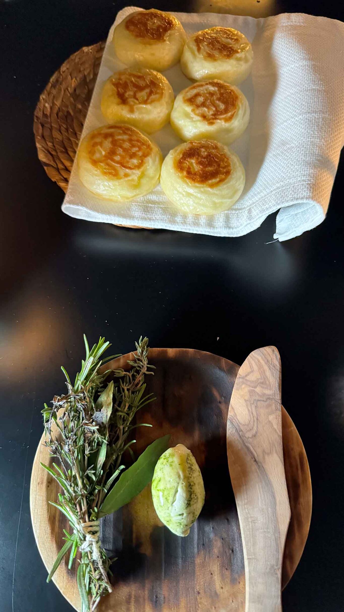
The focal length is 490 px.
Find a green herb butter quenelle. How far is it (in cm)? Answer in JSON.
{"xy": [177, 489], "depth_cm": 30.0}
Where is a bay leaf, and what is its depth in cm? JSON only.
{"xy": [135, 477], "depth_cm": 31.4}
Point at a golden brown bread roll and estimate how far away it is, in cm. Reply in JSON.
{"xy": [202, 177], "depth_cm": 38.8}
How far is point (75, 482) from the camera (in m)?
0.310
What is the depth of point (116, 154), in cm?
39.3
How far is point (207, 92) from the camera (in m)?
0.422
